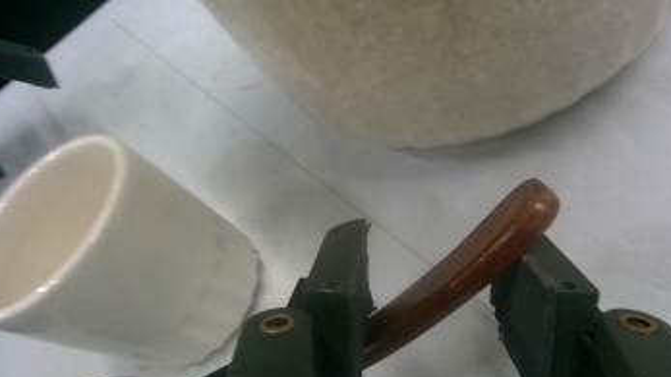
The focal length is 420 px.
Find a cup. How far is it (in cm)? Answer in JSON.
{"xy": [122, 267], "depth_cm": 11.6}
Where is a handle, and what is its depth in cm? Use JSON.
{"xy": [503, 236], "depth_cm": 8.4}
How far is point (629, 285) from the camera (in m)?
0.119
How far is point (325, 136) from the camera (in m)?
0.198
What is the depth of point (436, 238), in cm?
15.0
